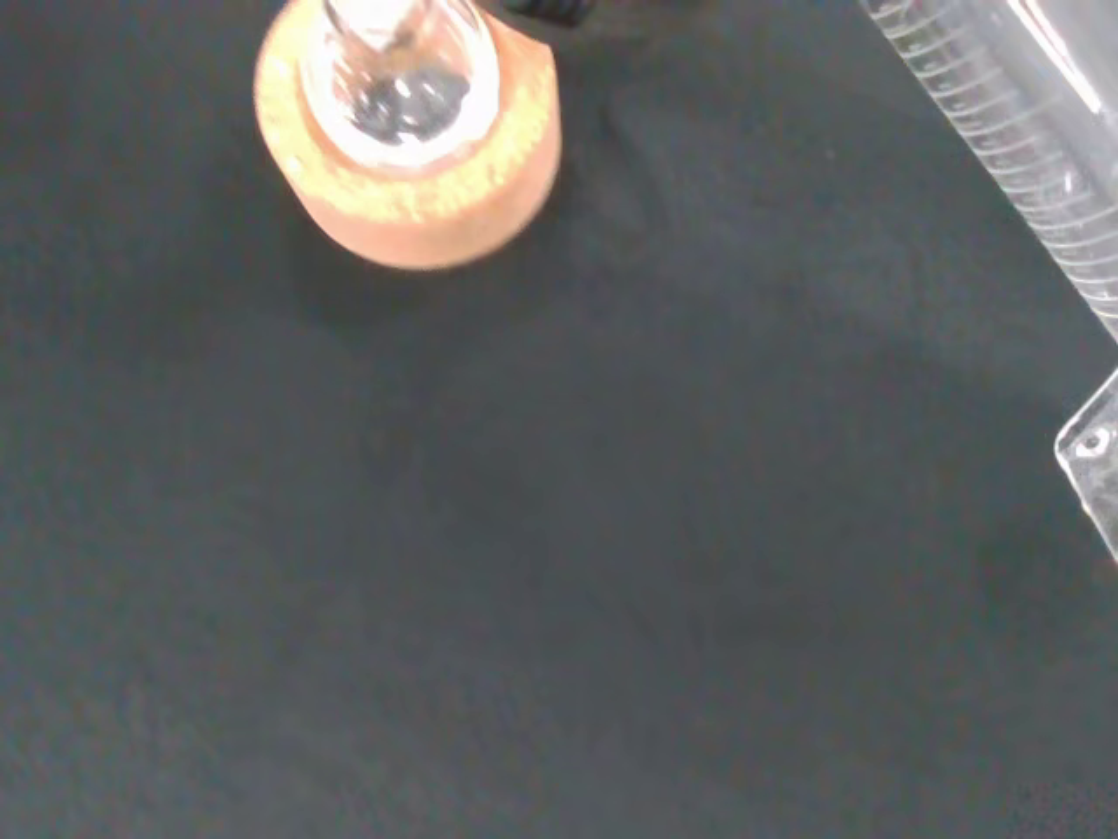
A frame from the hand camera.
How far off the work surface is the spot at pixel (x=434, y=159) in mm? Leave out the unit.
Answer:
31
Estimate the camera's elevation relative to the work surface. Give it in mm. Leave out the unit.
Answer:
282
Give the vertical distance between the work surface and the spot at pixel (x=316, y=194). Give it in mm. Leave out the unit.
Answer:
29
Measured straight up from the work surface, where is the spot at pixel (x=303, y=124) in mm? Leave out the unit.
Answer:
33
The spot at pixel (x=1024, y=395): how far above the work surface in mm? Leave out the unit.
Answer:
0
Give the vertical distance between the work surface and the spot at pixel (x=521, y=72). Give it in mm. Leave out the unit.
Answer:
31
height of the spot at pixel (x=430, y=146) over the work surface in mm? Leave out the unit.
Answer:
33
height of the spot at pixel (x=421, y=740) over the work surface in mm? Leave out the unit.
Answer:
0
